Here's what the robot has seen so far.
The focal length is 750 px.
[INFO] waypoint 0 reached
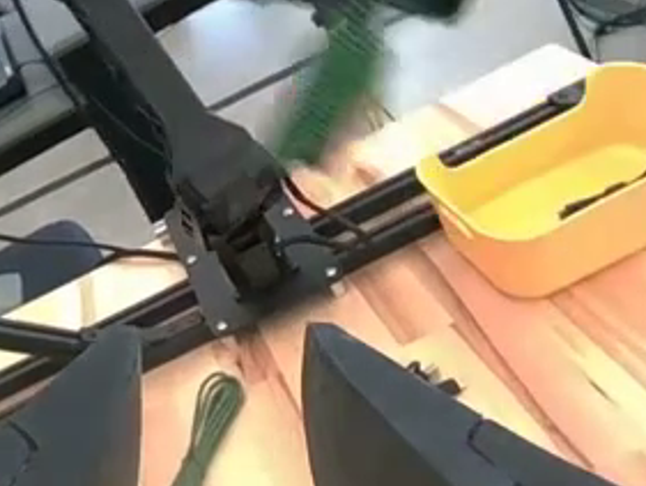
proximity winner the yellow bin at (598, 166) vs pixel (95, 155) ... yellow bin at (598, 166)
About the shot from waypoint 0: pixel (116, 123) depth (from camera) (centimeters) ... 101.2
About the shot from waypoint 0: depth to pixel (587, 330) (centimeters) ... 58.8
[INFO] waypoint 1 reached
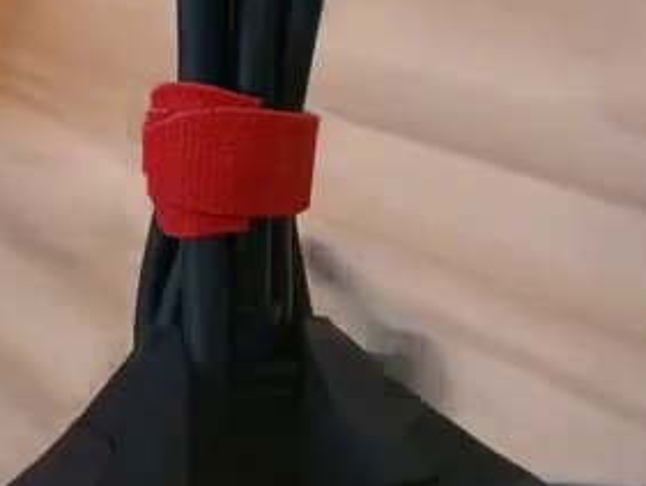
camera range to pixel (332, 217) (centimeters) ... 29.1
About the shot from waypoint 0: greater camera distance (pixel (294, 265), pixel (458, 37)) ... pixel (458, 37)
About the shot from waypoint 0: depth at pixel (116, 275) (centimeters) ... 77.5
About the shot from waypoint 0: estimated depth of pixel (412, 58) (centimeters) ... 273.4
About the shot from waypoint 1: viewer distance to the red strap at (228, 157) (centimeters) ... 8.9
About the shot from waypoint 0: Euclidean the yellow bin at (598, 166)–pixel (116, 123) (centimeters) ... 61.2
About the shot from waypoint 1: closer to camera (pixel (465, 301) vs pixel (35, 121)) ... pixel (465, 301)
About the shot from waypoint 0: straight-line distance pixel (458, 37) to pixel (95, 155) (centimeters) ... 139.8
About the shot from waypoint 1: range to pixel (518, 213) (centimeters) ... 26.0
